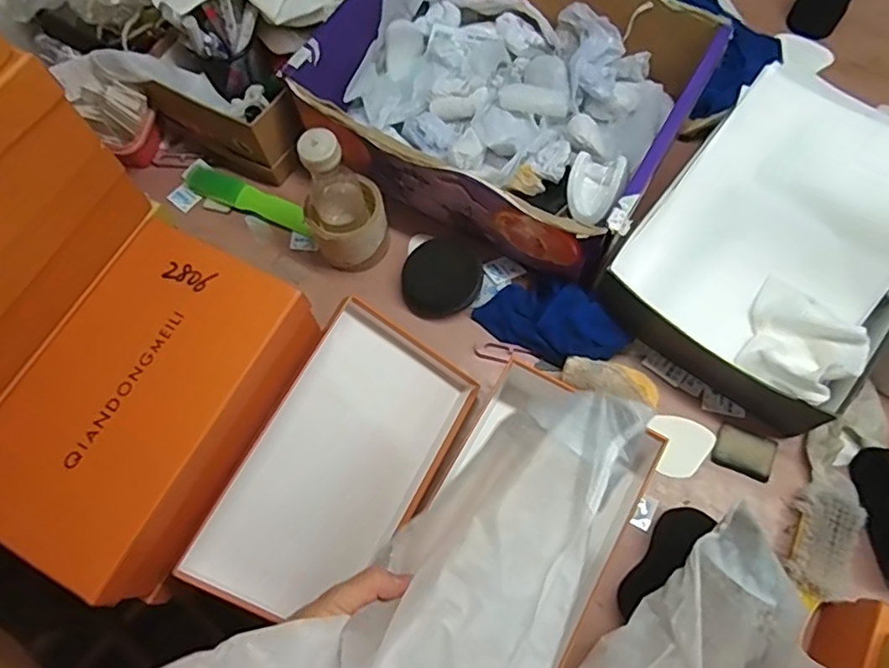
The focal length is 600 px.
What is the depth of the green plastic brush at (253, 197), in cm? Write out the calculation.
Edges: (185, 171), (307, 227)
True size parallel to the image plane ≈ 17.1 cm
Size in pixels = √((307 - 185)² + (227 - 171)²) = 134 px
Distance from the camera = focal length · true size / size in pixels = 600 · 17.1 / 134 = 76.6 cm
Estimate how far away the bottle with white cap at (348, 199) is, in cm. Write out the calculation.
Edges: (326, 128), (356, 270)
True size parallel to the image plane ≈ 16.0 cm
Size in pixels = √((356 - 326)² + (270 - 128)²) = 145 px
Distance from the camera = focal length · true size / size in pixels = 600 · 16.0 / 145 = 66.2 cm
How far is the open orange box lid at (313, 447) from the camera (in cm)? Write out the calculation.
Edges: (417, 342), (249, 611)
True size parallel to the image plane ≈ 31.3 cm
Size in pixels = √((417 - 249)² + (611 - 342)²) = 317 px
Distance from the camera = focal length · true size / size in pixels = 600 · 31.3 / 317 = 59.2 cm
